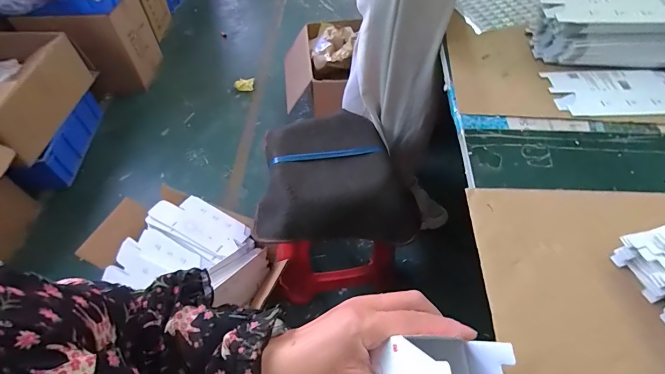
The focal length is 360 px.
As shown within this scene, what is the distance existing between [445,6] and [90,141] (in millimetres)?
1580

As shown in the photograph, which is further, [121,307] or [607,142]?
[607,142]

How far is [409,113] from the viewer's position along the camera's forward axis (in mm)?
911

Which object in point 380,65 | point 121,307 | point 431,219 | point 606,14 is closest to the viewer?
point 121,307

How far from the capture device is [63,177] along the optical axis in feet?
4.716

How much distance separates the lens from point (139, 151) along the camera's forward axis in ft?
5.314

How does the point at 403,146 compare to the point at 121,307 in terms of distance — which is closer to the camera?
the point at 121,307

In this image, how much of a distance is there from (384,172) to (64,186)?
4.410 ft

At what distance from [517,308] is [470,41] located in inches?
21.71

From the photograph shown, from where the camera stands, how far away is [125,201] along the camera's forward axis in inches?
45.28

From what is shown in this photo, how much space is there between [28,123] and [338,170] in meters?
1.237

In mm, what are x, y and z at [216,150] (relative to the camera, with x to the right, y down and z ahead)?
(-526, -167, 1621)

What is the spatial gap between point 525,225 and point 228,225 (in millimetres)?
786

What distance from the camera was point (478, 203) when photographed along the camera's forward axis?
48.8 centimetres

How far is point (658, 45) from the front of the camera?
638mm

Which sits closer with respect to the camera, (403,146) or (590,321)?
(590,321)

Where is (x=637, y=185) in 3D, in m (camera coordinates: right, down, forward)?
(0.438, -0.002, 0.514)

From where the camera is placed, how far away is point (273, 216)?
83.1 cm

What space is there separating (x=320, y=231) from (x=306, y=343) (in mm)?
539

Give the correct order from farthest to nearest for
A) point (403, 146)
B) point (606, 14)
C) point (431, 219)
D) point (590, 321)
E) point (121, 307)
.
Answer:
point (431, 219) > point (403, 146) > point (606, 14) > point (590, 321) > point (121, 307)

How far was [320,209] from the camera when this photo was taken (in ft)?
2.702

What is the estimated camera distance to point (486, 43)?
73.4 cm

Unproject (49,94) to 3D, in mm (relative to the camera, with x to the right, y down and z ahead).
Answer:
(-1081, -353, 1367)
